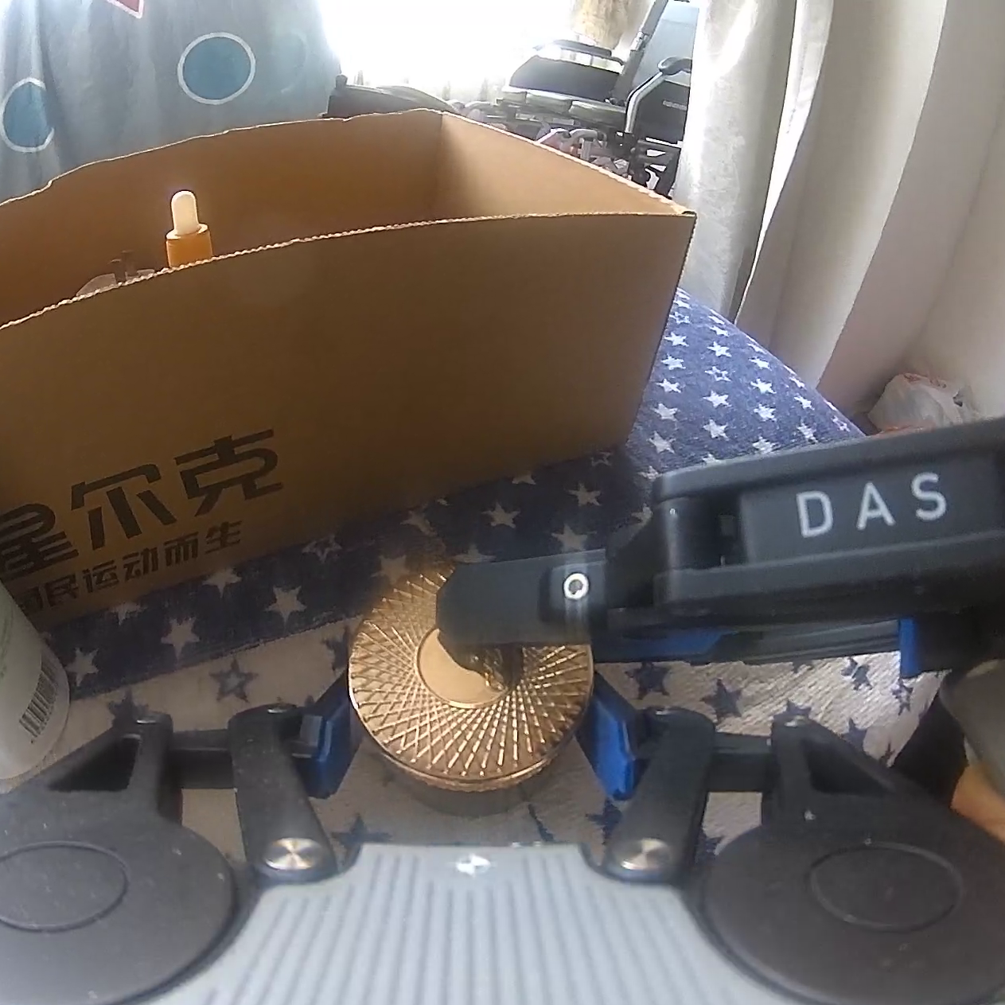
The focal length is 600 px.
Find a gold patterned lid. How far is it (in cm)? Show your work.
Pixel: (470, 699)
Edges: (357, 631), (561, 746)
Apparent span = √((561 - 357)² + (746 - 631)²) = 234 px
True span ≈ 5.2 cm
Distance from the camera = focal length · true span / apparent span = 600 · 5.2 / 234 = 13.3 cm
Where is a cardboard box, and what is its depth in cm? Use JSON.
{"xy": [305, 334], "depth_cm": 15.6}
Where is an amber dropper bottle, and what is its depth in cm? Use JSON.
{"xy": [182, 239], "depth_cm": 22.1}
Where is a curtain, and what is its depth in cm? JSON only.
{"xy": [823, 157], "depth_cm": 73.9}
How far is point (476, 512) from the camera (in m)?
0.237
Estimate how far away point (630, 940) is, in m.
0.049
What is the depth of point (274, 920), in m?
0.052
